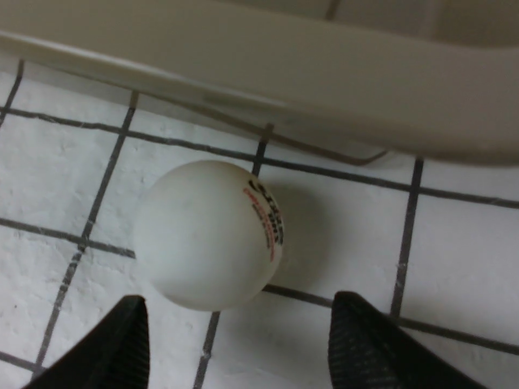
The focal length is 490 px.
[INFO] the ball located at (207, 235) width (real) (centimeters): 4
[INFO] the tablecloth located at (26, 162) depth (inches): 7
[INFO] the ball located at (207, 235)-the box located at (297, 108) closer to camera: box
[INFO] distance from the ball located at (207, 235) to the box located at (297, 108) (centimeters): 6
